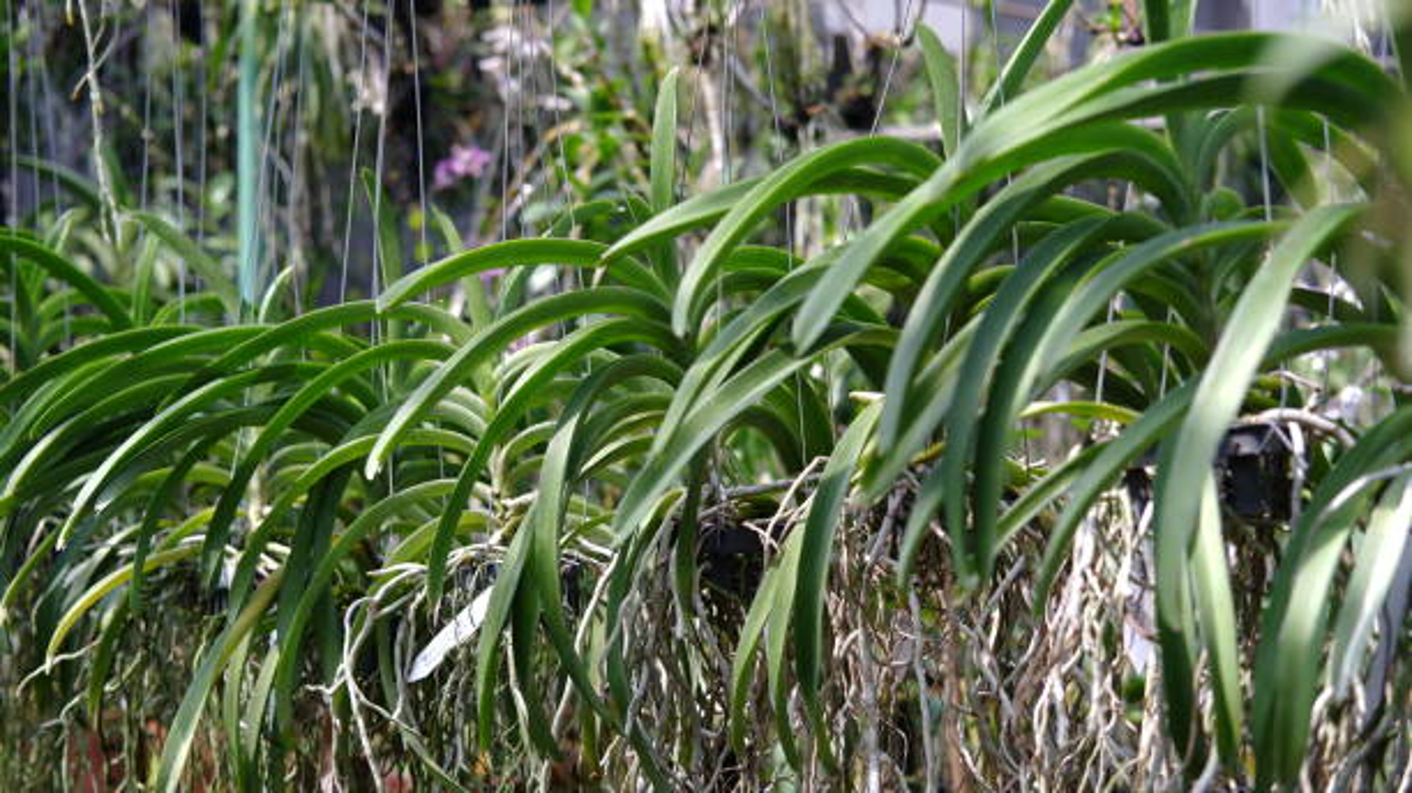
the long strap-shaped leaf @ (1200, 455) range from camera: 1.53 metres
